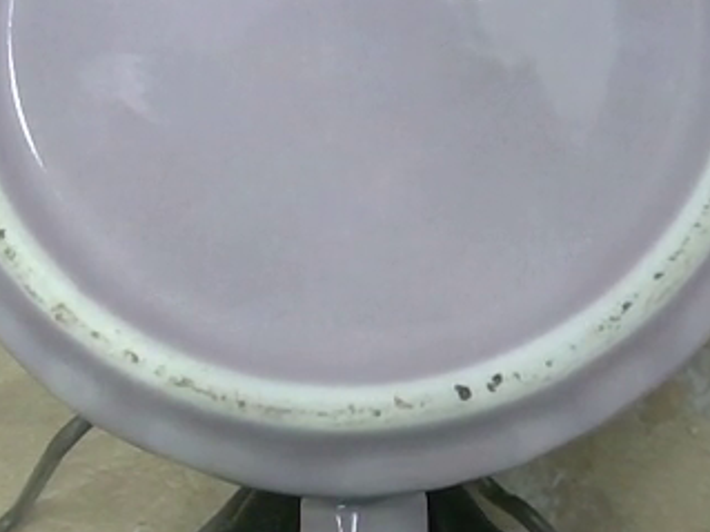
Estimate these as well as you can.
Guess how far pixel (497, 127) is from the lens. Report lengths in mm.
96
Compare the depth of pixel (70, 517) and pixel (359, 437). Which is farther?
pixel (70, 517)
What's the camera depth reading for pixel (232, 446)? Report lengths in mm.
88
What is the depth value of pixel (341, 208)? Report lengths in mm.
94
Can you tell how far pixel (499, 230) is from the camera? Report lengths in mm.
92
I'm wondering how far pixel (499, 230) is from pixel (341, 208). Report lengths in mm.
17
